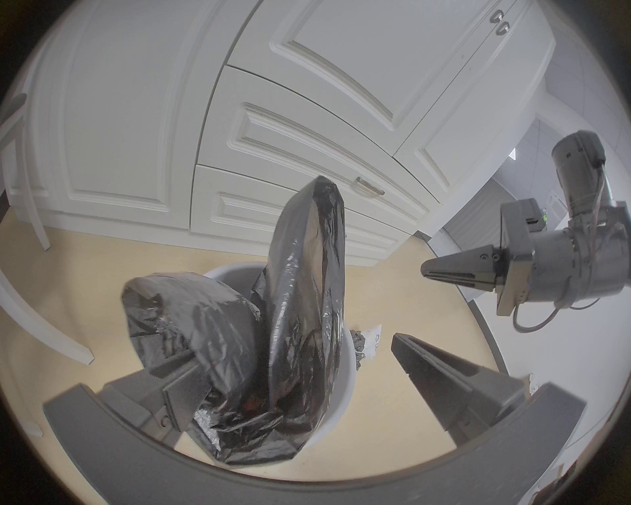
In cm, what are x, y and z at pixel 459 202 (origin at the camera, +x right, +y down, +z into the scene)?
(172.3, -59.7, 160.5)

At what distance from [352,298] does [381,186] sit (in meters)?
0.42

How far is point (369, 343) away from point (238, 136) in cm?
58.8

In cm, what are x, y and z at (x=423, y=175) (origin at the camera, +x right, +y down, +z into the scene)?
(33.0, -23.7, 44.0)

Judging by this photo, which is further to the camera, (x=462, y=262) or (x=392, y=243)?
(x=392, y=243)

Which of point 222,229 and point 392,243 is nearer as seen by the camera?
point 222,229

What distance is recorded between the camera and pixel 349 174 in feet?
1.25

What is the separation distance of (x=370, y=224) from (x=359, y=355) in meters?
0.41

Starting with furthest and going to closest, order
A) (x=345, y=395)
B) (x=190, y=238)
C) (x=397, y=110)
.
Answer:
(x=190, y=238) → (x=397, y=110) → (x=345, y=395)

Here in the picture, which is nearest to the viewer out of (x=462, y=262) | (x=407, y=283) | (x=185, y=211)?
(x=462, y=262)

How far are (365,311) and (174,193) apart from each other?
70.1 cm

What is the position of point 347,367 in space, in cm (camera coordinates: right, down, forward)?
(4.2, 15.2, 19.8)

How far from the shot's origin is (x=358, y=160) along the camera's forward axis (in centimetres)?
35.8

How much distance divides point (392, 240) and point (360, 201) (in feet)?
1.04

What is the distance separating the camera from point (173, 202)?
0.30 m

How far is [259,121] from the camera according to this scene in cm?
24.3

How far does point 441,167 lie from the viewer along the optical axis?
0.43m

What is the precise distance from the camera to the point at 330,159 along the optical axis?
342mm

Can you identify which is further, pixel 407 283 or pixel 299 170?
pixel 407 283

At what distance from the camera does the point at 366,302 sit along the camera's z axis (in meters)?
0.66

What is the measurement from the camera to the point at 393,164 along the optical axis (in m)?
0.39

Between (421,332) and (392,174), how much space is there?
0.77m

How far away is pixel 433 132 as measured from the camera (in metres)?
0.33
